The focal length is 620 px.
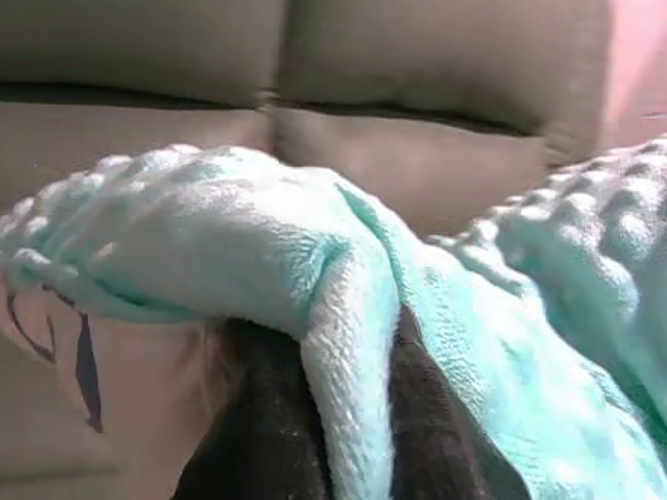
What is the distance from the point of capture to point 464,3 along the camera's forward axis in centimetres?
101.2

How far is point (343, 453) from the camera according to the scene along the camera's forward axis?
0.060m

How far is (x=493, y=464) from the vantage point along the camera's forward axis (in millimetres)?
65

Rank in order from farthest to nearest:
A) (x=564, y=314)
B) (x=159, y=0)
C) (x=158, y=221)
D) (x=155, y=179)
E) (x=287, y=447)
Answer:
(x=159, y=0), (x=564, y=314), (x=155, y=179), (x=158, y=221), (x=287, y=447)

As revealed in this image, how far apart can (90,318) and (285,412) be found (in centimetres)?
8.1

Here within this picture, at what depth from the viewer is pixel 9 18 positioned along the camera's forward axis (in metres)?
0.785

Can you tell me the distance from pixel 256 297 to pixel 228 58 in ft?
2.878

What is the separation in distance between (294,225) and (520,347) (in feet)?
0.189

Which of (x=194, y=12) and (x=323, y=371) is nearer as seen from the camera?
(x=323, y=371)

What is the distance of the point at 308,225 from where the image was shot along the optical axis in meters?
0.081

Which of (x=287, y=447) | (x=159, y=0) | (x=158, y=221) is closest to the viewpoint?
(x=287, y=447)

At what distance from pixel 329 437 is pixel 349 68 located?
972 mm

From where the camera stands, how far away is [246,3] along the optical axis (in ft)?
2.880

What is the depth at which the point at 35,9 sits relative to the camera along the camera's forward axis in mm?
786

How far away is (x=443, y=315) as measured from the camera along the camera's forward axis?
0.342ft

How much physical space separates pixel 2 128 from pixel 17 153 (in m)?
0.042

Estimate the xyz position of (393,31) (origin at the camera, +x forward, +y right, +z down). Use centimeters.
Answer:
(97.5, 9.1, -33.7)

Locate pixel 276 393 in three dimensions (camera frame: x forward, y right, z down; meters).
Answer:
(0.066, -0.006, 0.016)

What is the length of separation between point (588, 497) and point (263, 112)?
931 millimetres

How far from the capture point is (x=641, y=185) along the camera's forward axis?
19.1cm

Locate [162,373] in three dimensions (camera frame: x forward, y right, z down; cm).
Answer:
(11.3, -3.2, 2.3)

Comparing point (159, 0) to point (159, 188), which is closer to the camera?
point (159, 188)

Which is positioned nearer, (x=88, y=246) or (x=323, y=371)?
(x=323, y=371)
